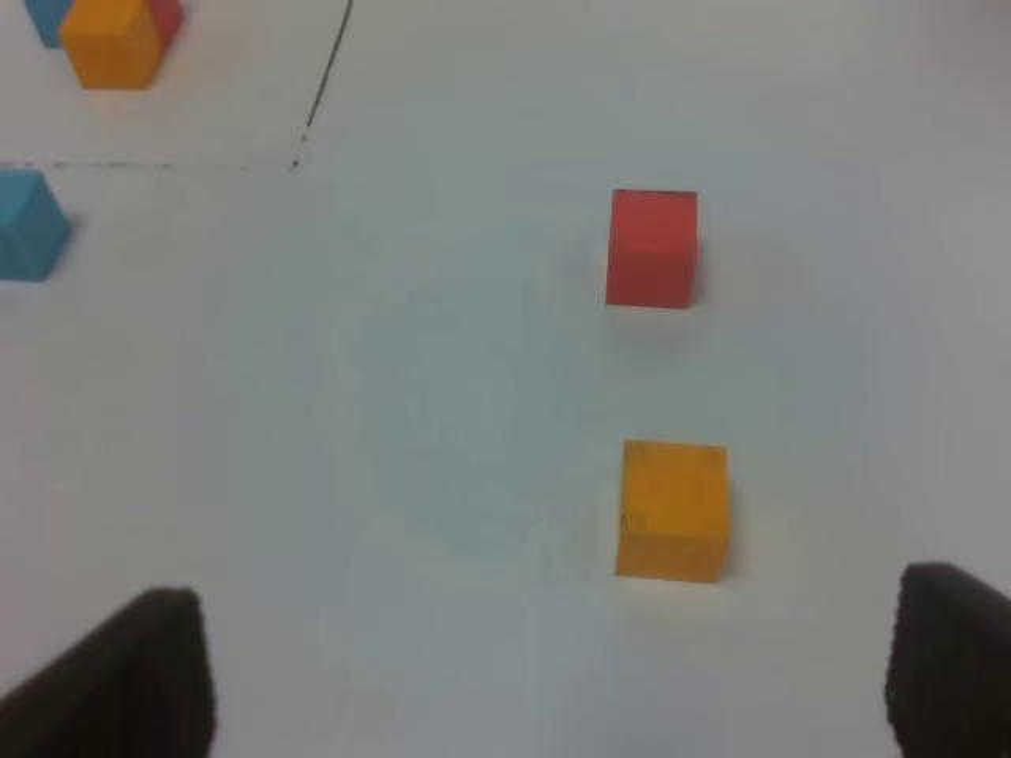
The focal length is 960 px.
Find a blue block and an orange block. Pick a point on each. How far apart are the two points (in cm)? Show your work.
Blue block: at (33, 221), depth ≈ 47.7 cm
Orange block: at (675, 488), depth ≈ 36.2 cm
Gap across the image ≈ 31.9 cm
Depth gap = 47.7 - 36.2 = 11.5 cm
Total distance = sqrt(gap across the image^2 + depth gap^2) = sqrt(31.9^2 + 11.5^2) = 33.9 cm
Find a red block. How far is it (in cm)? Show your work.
Location: (654, 225)
Edge pixels: (649, 307), (656, 192)
Size in the image = sqrt((656 - 649)^2 + (307 - 192)^2) = 115 px
Physical size ≈ 5.4 cm
Depth = focal length * physical size / size in the image = 960 * 5.4 / 115 = 45.1 cm
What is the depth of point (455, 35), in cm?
61.1
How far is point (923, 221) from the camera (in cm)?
50.6
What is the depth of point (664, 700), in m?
0.348
